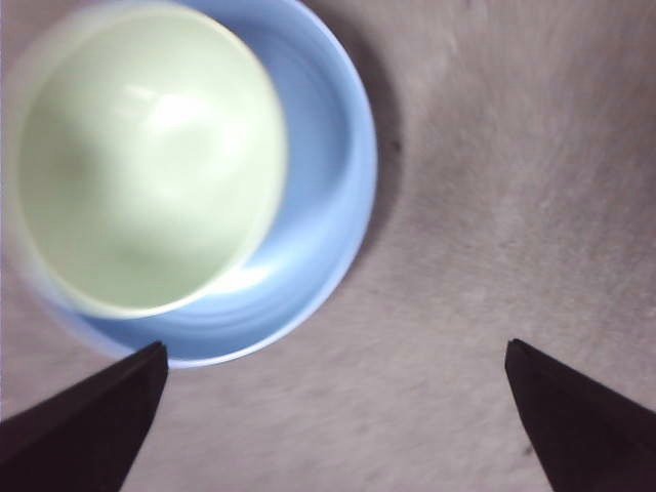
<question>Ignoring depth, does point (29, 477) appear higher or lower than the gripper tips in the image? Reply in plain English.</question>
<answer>In the image, point (29, 477) appears lower than the gripper tips.</answer>
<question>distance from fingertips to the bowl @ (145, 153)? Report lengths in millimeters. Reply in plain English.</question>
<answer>The gap between the jaw tips and the bowl @ (145, 153) is about 194 millimeters.</answer>
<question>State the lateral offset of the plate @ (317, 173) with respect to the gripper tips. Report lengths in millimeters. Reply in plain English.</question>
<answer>For the fingers to line up with the plate @ (317, 173), the hand should shift 11 millimeters left.</answer>
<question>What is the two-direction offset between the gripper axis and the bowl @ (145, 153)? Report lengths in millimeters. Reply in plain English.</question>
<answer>The alignment correction needed for the bowl @ (145, 153) in the end effector's frame is 108 millimeters left and 26 millimeters up.</answer>
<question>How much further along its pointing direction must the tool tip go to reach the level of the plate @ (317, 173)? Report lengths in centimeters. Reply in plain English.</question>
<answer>The approach depth from the fingertips to the plate @ (317, 173) is about 13.9 centimeters.</answer>
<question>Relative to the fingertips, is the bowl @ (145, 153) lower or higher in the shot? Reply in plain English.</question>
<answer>The bowl @ (145, 153) is higher in the shot.</answer>
